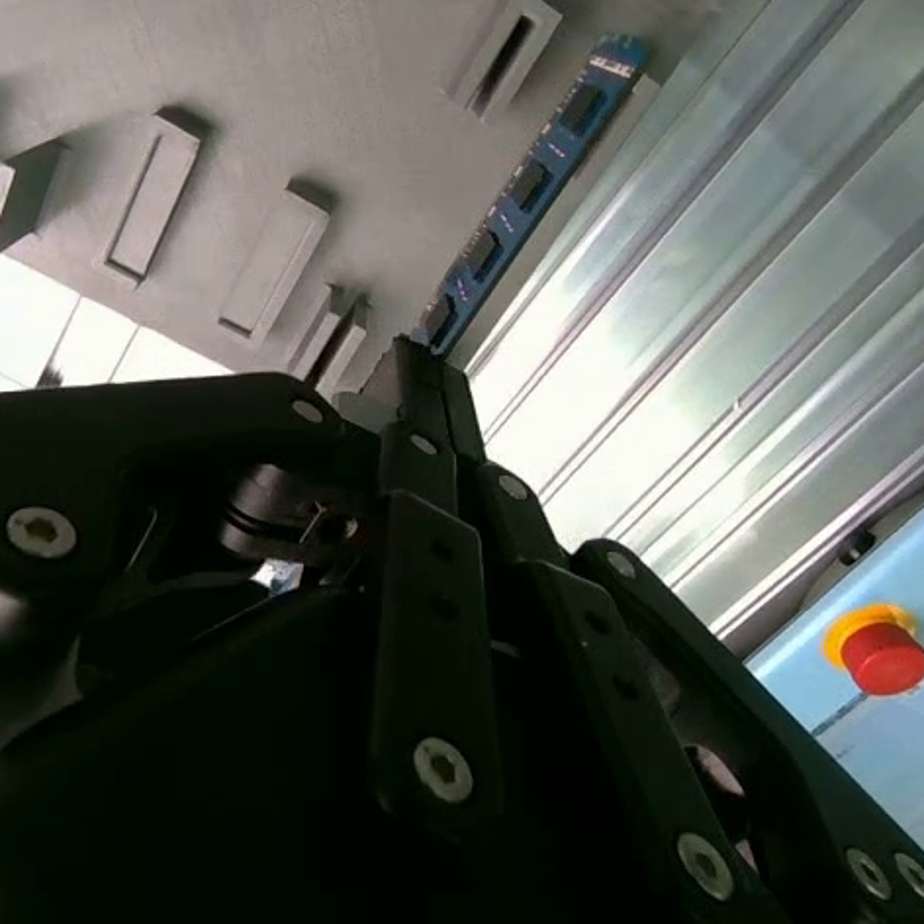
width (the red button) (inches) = 1.0
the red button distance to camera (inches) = 12.1
